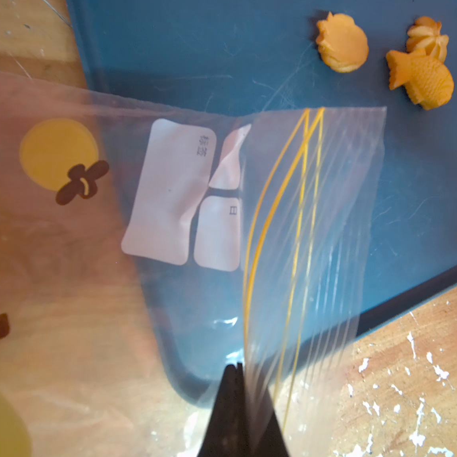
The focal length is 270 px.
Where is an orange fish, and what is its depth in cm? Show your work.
Pixel: (418, 72)
Endpoints: (386, 57), (451, 95)
Span in pixels = √((451 − 386)² + (95 − 57)²) = 75 px
Real span ≈ 6.5 cm
Depth = focal length × real span ÷ span in pixels = 270 × 6.5 ÷ 75 = 23.4 cm
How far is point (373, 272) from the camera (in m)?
0.211
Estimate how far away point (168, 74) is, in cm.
16.4
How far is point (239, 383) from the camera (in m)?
0.083
